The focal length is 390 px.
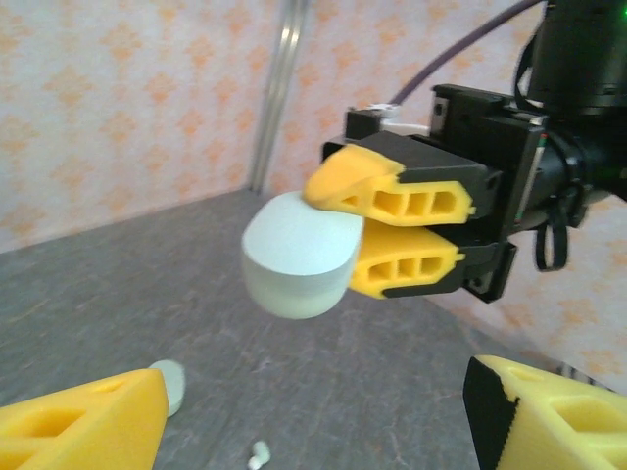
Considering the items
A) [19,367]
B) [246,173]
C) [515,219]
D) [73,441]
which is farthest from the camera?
[246,173]

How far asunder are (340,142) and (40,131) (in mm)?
467

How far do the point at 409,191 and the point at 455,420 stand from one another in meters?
0.462

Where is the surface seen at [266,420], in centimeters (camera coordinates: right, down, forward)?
(-4.7, 20.6, 42.8)

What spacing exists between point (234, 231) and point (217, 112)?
0.235 meters

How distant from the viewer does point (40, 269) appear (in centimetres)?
52.0

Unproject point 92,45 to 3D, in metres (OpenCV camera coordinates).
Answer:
(-0.288, -0.254, 0.509)

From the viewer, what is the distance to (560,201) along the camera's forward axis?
18.9cm

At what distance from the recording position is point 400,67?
68.8 centimetres

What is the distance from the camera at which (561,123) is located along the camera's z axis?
216 millimetres

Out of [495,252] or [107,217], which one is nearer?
[495,252]

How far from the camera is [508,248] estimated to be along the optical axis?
0.607 feet

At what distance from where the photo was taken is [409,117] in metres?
0.704

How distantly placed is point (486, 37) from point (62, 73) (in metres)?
0.619

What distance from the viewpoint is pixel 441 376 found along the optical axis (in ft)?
1.842

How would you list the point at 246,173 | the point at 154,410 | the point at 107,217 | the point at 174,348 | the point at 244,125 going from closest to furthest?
the point at 154,410, the point at 174,348, the point at 107,217, the point at 244,125, the point at 246,173

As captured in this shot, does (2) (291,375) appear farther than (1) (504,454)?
Yes

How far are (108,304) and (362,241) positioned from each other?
0.448 meters

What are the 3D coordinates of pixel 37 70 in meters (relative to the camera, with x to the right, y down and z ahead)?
(-0.336, -0.204, 0.473)

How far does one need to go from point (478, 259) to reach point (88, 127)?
0.578 meters

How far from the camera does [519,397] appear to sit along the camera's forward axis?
68 millimetres

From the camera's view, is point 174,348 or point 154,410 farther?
point 174,348

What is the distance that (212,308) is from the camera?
549 millimetres
